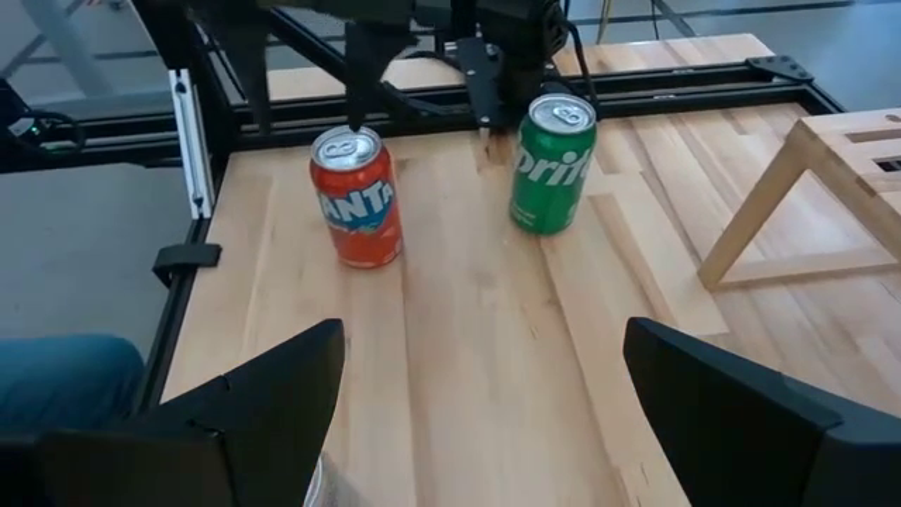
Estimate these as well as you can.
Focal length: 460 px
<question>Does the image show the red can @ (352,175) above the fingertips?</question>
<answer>yes</answer>
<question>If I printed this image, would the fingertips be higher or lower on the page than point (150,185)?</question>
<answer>lower</answer>
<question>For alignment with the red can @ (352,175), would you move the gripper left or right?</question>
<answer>left</answer>
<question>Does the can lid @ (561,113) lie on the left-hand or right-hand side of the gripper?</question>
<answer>right</answer>
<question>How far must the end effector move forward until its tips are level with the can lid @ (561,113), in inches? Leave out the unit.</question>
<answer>11.7</answer>
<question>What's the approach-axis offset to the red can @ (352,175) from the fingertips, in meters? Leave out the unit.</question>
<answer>0.248</answer>
